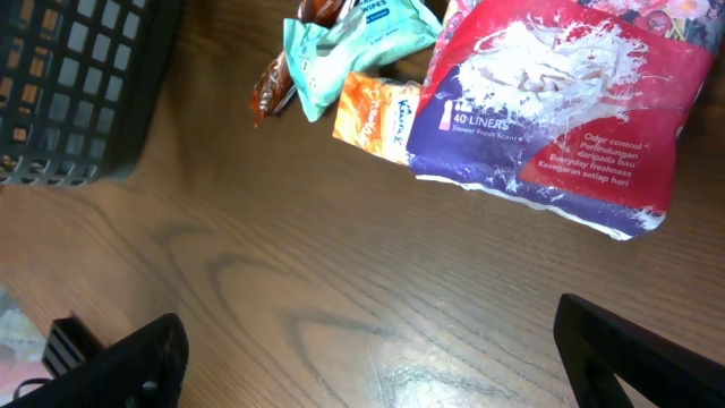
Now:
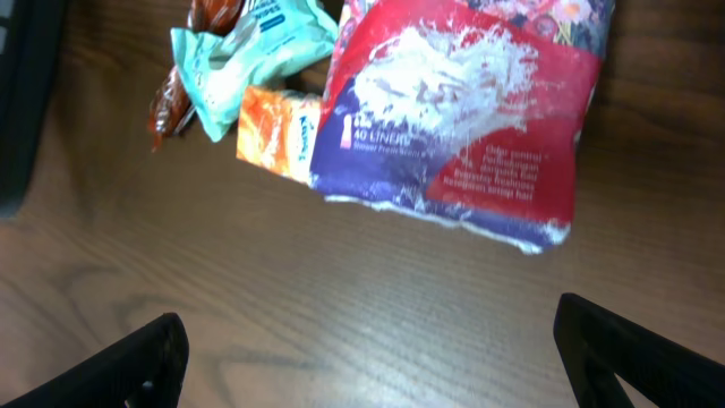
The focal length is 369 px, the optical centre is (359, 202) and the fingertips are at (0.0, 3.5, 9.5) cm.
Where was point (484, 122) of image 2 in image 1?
[586, 111]
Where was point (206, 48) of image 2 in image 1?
[312, 37]
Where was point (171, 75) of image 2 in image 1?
[278, 60]
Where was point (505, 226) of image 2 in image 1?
[597, 210]
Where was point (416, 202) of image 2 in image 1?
[508, 183]
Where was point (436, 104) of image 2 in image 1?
[537, 93]
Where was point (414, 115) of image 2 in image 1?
[514, 102]
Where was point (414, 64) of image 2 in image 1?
[518, 55]
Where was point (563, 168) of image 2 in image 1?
[664, 157]
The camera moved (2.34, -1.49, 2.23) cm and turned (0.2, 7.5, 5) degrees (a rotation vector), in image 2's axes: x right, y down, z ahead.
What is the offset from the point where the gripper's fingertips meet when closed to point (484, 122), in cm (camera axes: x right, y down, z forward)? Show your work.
Same point in image 1: (586, 111)
Lens distortion: small
Without the rotation = (586, 111) rotated by (-0.2, -7.5, -5) degrees = (516, 102)
Disparity in x = 516 - 484 = 32 px
Pixels from centre = 516 - 359 = 157 px
Depth = (focal length × move right - pixels from centre × move ahead) / disparity = (369 × 2.34 - 157 × 2.23) / 32 = (863.46 - 350.11) / 32 = 513.35 / 32 = 16.0 cm
Right of the camera = (x - centre x) × depth / focal length = (484 - 359) × 16.0 / 369 = 5.4 cm
Down from the camera = (y - centre y) × depth / focal length = (122 - 202) × 16.0 / 369 = -3.5 cm
Offset = (right, down, depth) - fingertips = (5.4, -3.5, 16.0) - (0.0, 3.5, 9.5) = (5.4, -7.0, 6.5) cm
Between the fingers? no
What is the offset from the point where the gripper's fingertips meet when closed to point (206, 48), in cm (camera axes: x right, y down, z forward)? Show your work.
Same point in image 1: (312, 37)
Lens distortion: small
Without the rotation = (312, 37) rotated by (-0.2, -7.5, -5) degrees = (247, 41)
Disparity in x = 247 - 206 = 41 px
Pixels from centre = 247 - 359 = -112 px
Depth = (focal length × move right - pixels from centre × move ahead) / disparity = (369 × 2.34 - (-112) × 2.23) / 41 = (863.46 - (-249.76)) / 41 = 1113.22 / 41 = 27.2 cm
Right of the camera = (x - centre x) × depth / focal length = (206 - 359) × 27.2 / 369 = -11.3 cm
Down from the camera = (y - centre y) × depth / focal length = (48 - 202) × 27.2 / 369 = -11.4 cm
Offset = (right, down, depth) - fingertips = (-11.3, -11.4, 27.2) - (0.0, 3.5, 9.5) = (-11.3, -14.9, 17.7) cm
Between the fingers? no
